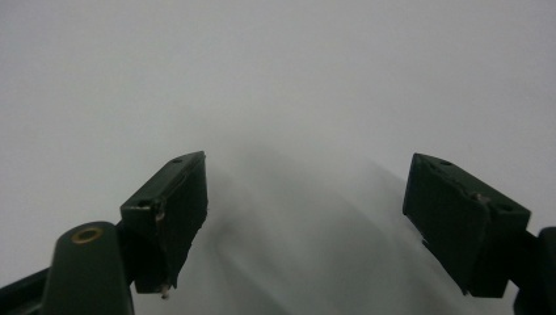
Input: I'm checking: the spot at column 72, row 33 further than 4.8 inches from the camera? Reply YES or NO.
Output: YES
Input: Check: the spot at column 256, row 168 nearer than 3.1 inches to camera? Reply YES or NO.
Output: NO
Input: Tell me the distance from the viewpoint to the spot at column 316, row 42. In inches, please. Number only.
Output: 8.0
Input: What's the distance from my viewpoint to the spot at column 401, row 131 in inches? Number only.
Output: 6.4
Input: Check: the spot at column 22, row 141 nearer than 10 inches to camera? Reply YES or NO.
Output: YES
